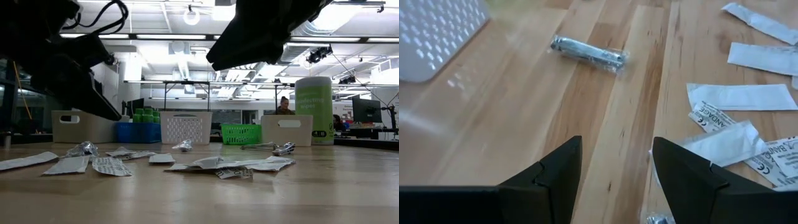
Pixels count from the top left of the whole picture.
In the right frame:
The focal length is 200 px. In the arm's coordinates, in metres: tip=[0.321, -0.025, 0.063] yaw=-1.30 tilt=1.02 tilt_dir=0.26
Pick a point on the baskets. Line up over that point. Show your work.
Baskets: pixel (438, 32)
Where the gripper would land: (612, 181)
Offset right in the image ≈ -0.170 m
Offset up in the image ≈ 0.132 m
Image right, in the arm's axes = (cos(yaw), sin(yaw)) = (cos(-1.30), sin(-1.30)) = (0.267, -0.964)
Image up, in the arm's axes = (-sin(yaw), cos(yaw)) = (0.964, 0.267)
Move = offset right × image right + offset up × image up = -0.170 × (0.267, -0.964) + 0.132 × (0.964, 0.267) = (0.082, 0.199) m
New position = tip + move = (0.321, -0.025) + (0.082, 0.199) = (0.403, 0.174) m
Length of the move = √(0.082² + 0.199²) = 0.215 m
Already lined up (within 0.02 m)? 0.215 ≥ 0.02, so no
